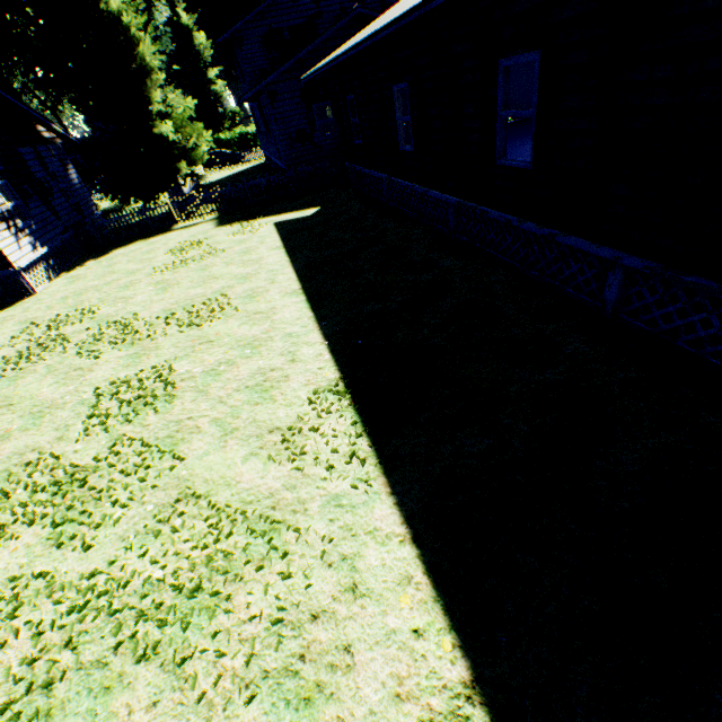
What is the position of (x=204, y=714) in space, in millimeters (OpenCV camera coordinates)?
(-1212, 2744, 2801)

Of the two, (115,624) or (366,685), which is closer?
(366,685)

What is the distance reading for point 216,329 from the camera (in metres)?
8.10

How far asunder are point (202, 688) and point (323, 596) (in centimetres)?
113

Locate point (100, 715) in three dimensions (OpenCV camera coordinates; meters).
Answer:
(-2.10, 2.87, 2.92)

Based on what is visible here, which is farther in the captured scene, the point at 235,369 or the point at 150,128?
the point at 150,128

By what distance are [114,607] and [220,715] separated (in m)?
1.62

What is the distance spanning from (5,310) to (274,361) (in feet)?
40.2

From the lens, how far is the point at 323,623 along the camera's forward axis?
314 cm

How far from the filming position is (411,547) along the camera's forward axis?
3.50 m

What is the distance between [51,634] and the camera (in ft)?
11.5

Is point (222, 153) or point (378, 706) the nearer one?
point (378, 706)

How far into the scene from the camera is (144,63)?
1747 cm

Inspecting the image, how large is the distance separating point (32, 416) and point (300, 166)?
57.7 ft

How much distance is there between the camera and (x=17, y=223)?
44.2 feet

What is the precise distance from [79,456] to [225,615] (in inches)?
152

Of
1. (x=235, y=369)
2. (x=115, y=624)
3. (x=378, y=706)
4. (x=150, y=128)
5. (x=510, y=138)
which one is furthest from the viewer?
(x=150, y=128)

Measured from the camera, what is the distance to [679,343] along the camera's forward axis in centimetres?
486

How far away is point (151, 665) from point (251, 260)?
34.4ft

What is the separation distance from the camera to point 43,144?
17.1 metres

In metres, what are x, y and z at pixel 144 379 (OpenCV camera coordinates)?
(-4.18, 0.36, 6.98)

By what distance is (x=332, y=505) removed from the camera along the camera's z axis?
4.03 m

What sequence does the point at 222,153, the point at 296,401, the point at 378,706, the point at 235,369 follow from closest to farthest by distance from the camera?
the point at 378,706 < the point at 296,401 < the point at 235,369 < the point at 222,153
